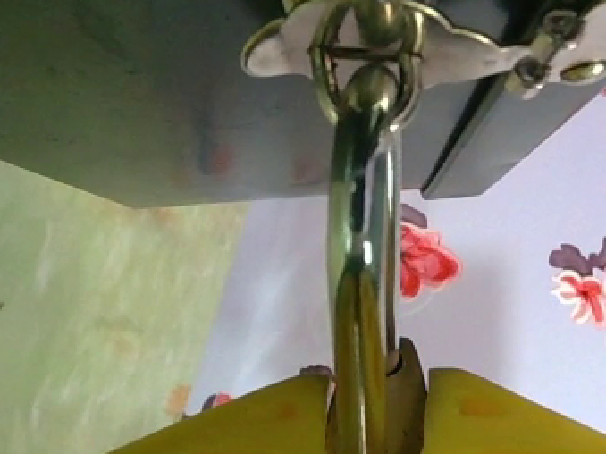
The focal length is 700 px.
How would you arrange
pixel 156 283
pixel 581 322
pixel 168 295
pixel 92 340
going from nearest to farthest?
pixel 92 340
pixel 156 283
pixel 168 295
pixel 581 322

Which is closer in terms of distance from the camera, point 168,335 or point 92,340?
point 92,340

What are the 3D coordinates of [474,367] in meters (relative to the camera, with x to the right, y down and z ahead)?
(0.155, 0.125, 0.638)

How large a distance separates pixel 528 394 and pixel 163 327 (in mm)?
354

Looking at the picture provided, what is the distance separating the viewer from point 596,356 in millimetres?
636

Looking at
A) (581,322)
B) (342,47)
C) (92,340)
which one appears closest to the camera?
(342,47)

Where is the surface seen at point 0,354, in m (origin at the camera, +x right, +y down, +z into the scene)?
(-0.099, 0.041, 0.248)

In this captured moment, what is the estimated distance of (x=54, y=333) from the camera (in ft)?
0.93

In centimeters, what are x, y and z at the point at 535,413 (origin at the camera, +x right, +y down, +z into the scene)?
(2.6, 2.1, 7.9)

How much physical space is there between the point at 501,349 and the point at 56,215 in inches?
18.98

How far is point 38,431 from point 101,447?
9.2 cm

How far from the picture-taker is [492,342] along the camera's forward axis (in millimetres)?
642

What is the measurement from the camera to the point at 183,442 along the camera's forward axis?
0.08m

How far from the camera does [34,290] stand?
0.848ft

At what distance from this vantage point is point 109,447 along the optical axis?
39.7 cm

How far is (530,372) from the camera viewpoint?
0.64 m

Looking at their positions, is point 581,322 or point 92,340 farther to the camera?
point 581,322

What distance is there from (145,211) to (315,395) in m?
0.28

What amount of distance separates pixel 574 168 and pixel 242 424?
666mm

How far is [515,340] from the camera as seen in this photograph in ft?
2.11

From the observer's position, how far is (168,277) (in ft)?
1.39

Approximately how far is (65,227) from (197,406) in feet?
1.31
